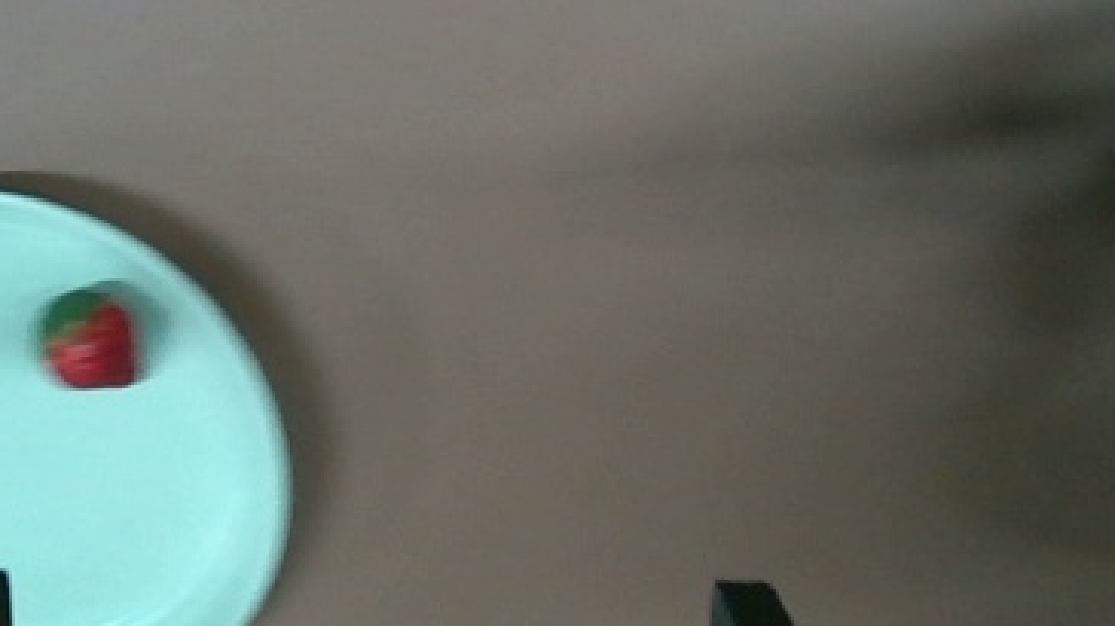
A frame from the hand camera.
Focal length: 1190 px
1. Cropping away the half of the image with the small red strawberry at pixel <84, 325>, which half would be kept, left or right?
Right.
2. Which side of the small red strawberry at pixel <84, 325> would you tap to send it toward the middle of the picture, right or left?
Left.
